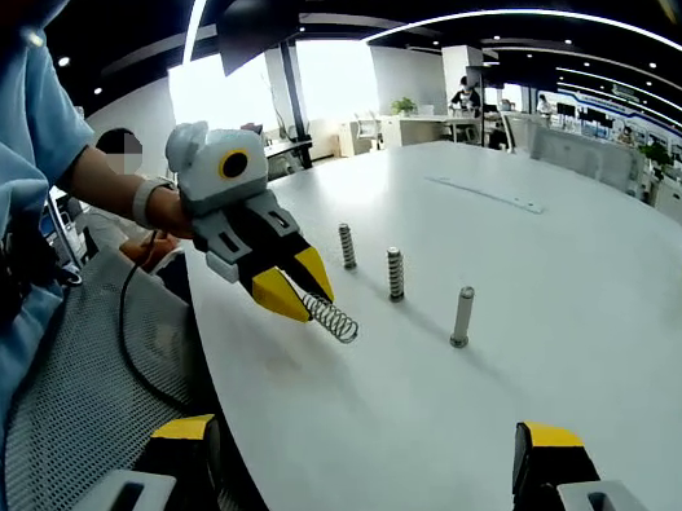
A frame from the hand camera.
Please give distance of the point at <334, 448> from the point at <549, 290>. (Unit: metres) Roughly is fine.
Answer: 0.28
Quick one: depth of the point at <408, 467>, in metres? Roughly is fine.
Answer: 0.13
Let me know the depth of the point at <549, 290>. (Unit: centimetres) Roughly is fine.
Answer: 25
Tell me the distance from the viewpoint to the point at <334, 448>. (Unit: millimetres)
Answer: 156
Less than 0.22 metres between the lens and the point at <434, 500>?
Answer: yes
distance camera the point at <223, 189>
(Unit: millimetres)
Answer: 208
